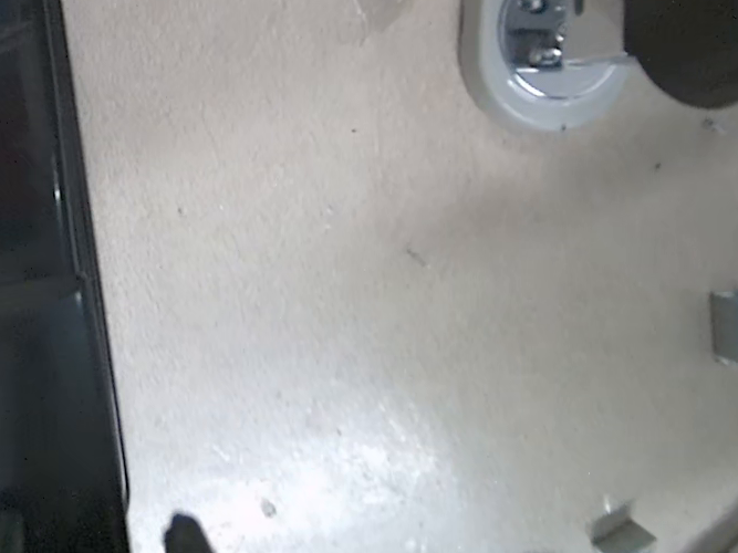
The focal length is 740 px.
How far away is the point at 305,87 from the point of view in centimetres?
17.6

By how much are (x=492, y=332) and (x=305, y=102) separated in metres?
0.070

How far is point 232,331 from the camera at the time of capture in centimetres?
18.0

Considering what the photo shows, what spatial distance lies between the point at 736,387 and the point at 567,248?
5.5 cm

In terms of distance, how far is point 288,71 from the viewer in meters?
0.173

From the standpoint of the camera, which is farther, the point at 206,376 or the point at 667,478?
the point at 667,478

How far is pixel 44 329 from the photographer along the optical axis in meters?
0.099

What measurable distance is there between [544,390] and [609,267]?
0.032 metres

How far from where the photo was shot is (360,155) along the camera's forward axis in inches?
7.25

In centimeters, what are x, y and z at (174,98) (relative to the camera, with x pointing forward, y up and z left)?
(16.4, 3.7, 4.2)

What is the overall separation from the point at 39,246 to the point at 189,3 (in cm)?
8.0

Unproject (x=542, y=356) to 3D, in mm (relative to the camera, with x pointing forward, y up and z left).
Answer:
(212, -16, -37)

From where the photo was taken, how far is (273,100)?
0.569 ft

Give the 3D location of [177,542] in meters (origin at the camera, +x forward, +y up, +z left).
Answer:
(0.089, -0.029, 0.022)

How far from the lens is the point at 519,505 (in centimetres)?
21.7

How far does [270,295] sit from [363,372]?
0.029m

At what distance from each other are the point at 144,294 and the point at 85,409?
72 millimetres

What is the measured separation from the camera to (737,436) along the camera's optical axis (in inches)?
9.28

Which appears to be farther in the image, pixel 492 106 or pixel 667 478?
pixel 667 478

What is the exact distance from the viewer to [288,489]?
0.634 ft
